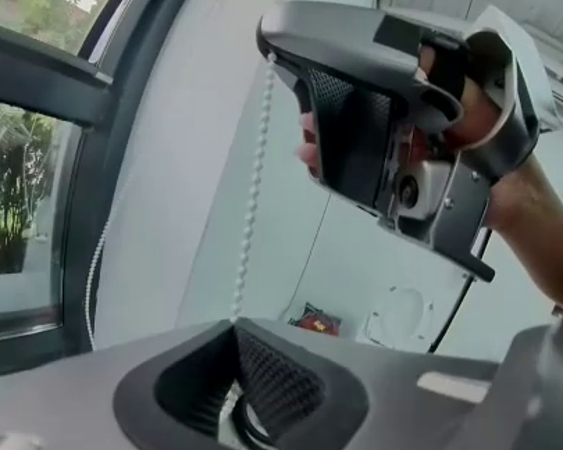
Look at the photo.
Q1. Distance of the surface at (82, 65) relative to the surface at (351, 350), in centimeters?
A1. 45.1 centimeters

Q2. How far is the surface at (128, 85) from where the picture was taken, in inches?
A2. 9.5 inches

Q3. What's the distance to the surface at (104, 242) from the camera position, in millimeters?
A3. 307 millimeters

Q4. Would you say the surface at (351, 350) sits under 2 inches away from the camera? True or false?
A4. False

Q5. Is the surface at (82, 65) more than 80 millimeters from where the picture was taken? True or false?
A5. True

